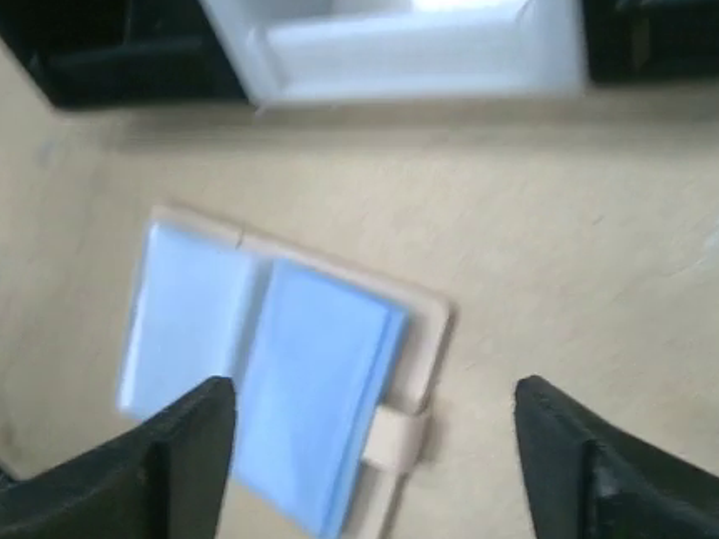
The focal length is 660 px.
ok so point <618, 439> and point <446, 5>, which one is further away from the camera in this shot point <446, 5>
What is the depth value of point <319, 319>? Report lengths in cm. 25.7 cm
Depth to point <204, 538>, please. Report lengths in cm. 11.9 cm
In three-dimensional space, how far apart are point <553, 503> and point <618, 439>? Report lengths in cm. 2.1 cm
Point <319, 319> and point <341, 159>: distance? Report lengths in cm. 6.4 cm
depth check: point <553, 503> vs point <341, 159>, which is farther point <341, 159>
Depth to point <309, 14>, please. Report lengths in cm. 26.2 cm
